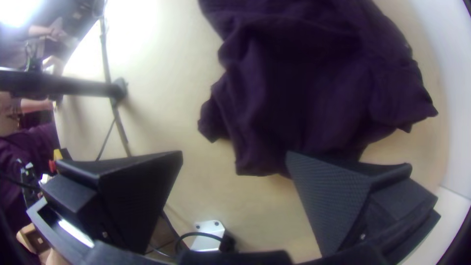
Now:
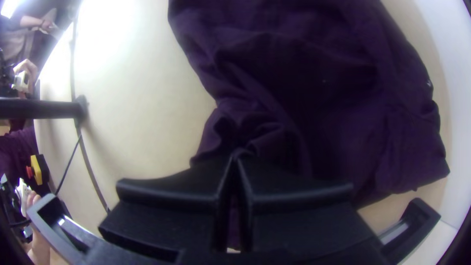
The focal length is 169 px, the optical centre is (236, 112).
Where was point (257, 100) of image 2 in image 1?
[274, 58]
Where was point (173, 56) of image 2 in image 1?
[207, 38]
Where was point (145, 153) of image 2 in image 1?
[187, 114]
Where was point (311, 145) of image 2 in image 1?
[315, 90]
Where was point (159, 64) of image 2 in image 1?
[196, 44]
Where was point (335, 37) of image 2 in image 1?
[323, 17]
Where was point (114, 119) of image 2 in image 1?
[156, 91]
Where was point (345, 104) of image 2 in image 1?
[336, 62]
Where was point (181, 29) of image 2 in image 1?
[214, 18]
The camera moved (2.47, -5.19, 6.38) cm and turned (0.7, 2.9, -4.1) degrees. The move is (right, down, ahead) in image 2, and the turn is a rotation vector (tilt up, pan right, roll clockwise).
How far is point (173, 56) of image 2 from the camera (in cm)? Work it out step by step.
Match in image 1: (207, 38)
Lens distortion: too large to triangulate
Estimated depth: about 18.3 cm
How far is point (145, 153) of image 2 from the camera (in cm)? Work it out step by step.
Match in image 1: (187, 114)
Lens distortion: too large to triangulate
Estimated depth: about 18.4 cm
